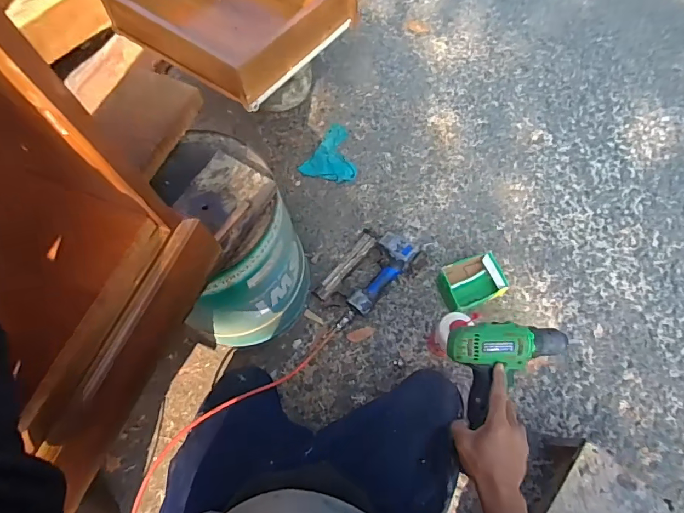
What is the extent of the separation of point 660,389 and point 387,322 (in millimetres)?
614

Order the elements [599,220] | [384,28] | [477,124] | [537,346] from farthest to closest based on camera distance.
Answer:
[384,28] → [477,124] → [599,220] → [537,346]

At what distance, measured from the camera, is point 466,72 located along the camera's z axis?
1.291 meters

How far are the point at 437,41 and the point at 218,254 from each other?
1.134 meters

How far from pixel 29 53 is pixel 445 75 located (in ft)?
3.910

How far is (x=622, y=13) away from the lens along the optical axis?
150.5cm

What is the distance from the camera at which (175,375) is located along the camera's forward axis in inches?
37.50

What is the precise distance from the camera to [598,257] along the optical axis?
1.007m

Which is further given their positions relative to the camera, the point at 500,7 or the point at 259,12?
the point at 500,7

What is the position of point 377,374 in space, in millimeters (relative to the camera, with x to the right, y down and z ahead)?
(80, 259, 914)

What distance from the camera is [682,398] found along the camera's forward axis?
0.865m

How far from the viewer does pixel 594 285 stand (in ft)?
3.207

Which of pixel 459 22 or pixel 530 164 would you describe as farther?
pixel 459 22

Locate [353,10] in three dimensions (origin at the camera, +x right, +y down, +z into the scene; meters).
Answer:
(0.030, -0.577, 1.014)

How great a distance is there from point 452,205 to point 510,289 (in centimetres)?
25.8

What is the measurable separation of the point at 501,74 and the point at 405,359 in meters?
0.929

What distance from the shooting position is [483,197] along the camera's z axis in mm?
1091

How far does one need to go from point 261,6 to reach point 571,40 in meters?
0.997

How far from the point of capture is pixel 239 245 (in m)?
0.620

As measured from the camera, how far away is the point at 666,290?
3.158ft

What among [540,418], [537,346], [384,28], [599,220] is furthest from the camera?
[384,28]

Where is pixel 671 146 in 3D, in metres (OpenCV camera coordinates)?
(0.923, -0.307, 1.138)

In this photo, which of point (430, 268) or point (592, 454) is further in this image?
point (430, 268)
